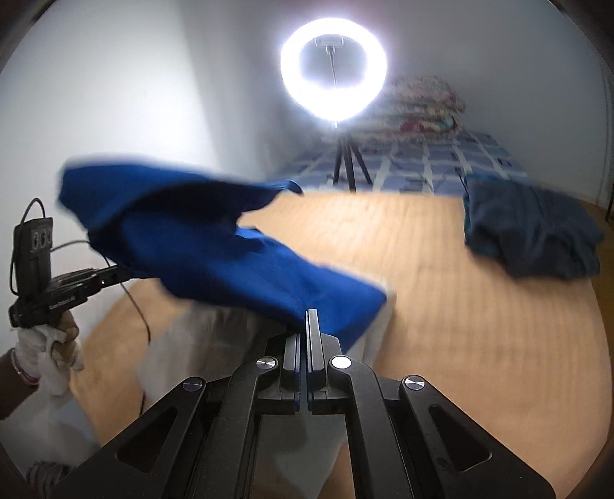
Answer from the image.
Comparing the spot at 119,326 with the spot at 365,149, the nearer to the camera is the spot at 119,326.
The spot at 236,391 and the spot at 365,149 sit about 39.0 in from each other.
The spot at 119,326 and the spot at 479,212 sit about 26.4 in from each other.
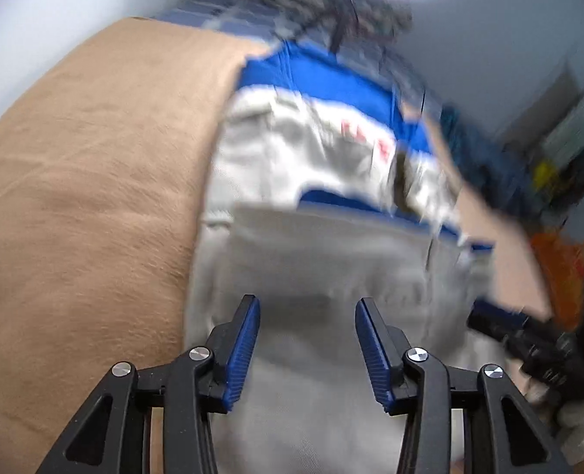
Comparing the spot at 268,106 with the spot at 499,273, the nearer to the camera is the spot at 268,106.
The spot at 158,188 and the spot at 146,256 sit about 2.1 in from each other.
The spot at 480,377 and the spot at 203,55 sit about 16.6 in from each other.
